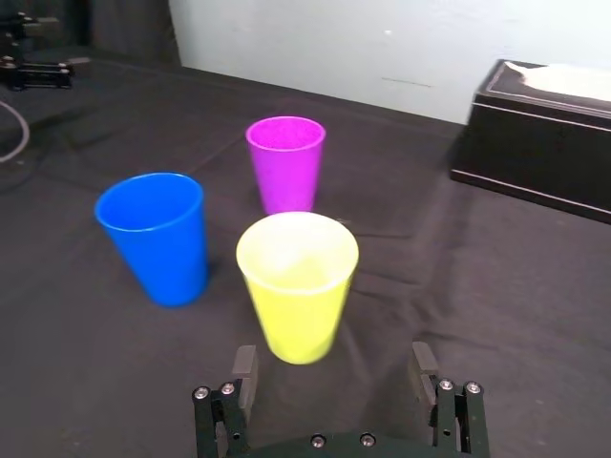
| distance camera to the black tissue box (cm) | 34.4 |
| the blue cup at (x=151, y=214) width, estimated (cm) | 5.8 |
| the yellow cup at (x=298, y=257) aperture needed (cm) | 6.1 |
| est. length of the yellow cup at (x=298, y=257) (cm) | 8.8 |
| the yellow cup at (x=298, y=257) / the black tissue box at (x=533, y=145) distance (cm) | 25.8 |
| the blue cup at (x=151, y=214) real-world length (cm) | 9.3 |
